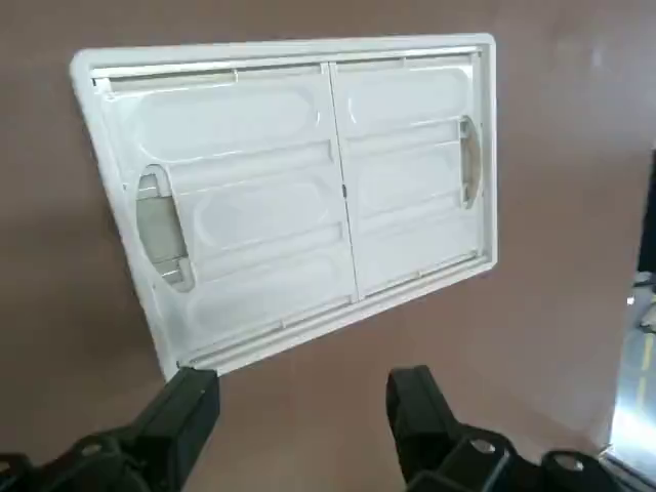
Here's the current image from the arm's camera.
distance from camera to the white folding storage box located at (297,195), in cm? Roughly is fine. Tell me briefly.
Measured from the camera, the white folding storage box located at (297,195) is 38 centimeters away.
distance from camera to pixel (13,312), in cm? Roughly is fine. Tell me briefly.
The distance between the lens and pixel (13,312) is 32 centimeters.
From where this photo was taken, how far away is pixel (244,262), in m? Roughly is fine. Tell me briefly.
The estimated depth of pixel (244,262) from the camera is 0.37 meters.
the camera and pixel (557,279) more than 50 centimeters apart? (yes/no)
yes
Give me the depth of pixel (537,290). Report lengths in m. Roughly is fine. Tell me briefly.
From the viewpoint of this photo, pixel (537,290) is 0.66 meters away.
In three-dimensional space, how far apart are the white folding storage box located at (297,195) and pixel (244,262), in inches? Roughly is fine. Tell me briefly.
Going straight from the white folding storage box located at (297,195) to pixel (244,262) covers 3 inches.
